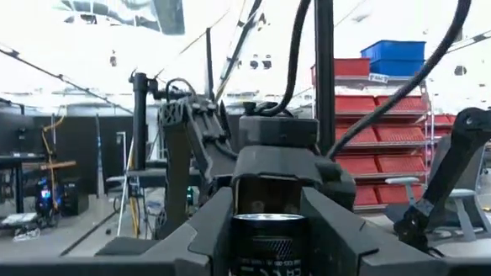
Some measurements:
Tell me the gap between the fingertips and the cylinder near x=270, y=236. Distance is 1 inch.
